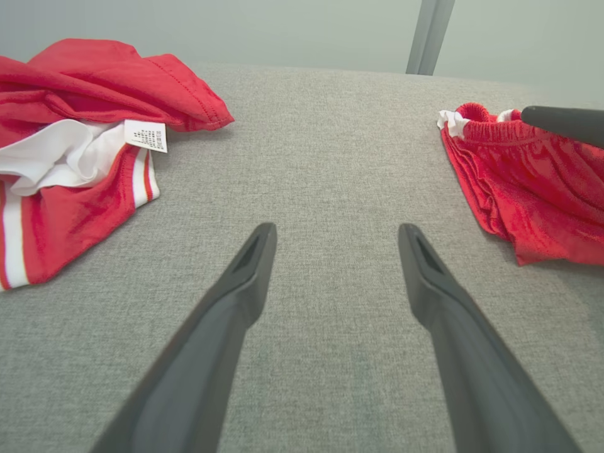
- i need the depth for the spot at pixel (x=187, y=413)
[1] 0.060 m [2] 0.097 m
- 1
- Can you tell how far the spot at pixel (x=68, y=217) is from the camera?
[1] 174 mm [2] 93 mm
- 1
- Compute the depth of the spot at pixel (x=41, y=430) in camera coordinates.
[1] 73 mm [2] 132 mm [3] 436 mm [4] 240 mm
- 2
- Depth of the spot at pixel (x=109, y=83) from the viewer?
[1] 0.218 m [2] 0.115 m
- 1
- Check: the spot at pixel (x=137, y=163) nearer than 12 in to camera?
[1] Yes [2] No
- 1
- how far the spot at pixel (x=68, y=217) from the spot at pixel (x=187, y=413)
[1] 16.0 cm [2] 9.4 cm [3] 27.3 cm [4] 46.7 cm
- 1
